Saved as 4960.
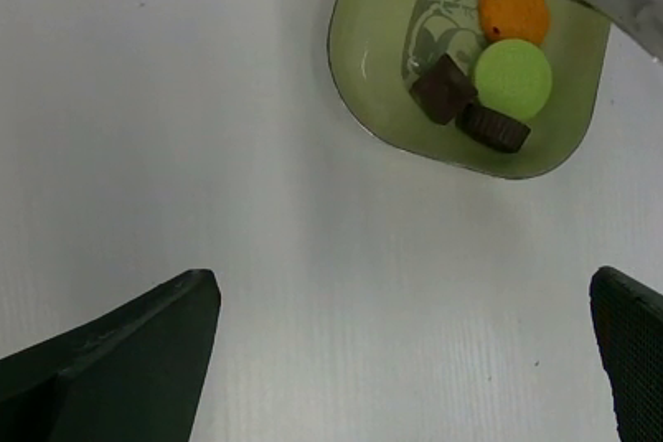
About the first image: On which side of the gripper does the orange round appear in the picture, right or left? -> Right
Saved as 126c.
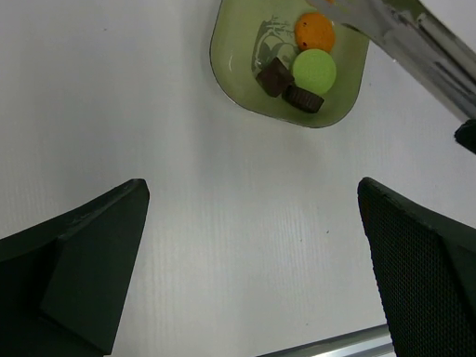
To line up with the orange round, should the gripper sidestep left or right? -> Right
